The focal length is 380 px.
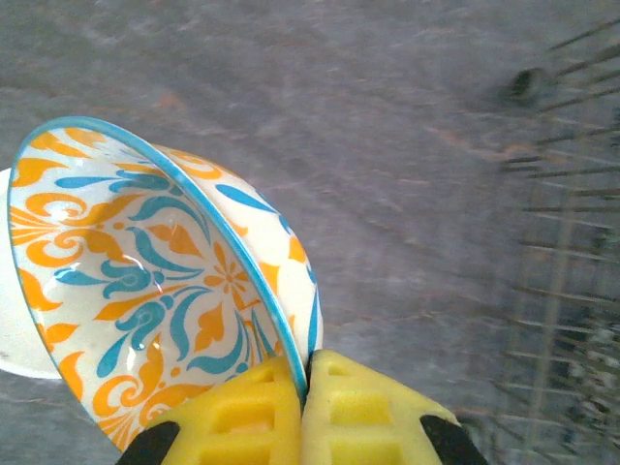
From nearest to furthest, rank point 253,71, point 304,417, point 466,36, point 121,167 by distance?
1. point 304,417
2. point 121,167
3. point 253,71
4. point 466,36

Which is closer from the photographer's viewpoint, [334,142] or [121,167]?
[121,167]

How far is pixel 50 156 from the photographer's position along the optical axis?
12.2 cm

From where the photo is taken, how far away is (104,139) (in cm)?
11.0

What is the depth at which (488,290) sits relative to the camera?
372 millimetres

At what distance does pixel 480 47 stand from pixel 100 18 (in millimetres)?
322

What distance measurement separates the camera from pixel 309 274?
0.336ft

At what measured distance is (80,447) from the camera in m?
0.257

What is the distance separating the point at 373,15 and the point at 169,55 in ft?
0.565

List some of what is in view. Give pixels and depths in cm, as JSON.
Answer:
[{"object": "dish rack", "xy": [572, 291], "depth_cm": 41.2}, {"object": "orange-and-blue bowl", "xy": [165, 291], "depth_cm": 15.7}, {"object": "white bowl", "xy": [15, 339], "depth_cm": 23.2}]

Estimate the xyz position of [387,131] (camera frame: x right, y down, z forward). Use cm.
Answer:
(7.1, -8.8, 32.8)

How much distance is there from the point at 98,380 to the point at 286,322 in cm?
10.4

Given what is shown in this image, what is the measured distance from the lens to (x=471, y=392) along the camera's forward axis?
0.370 m

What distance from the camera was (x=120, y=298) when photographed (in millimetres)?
153

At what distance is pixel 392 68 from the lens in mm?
327

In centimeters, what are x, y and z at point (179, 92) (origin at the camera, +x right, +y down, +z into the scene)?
(-9.0, -10.1, 27.1)

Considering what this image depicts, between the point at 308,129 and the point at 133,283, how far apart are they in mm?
195

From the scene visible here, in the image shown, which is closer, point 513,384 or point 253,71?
point 253,71
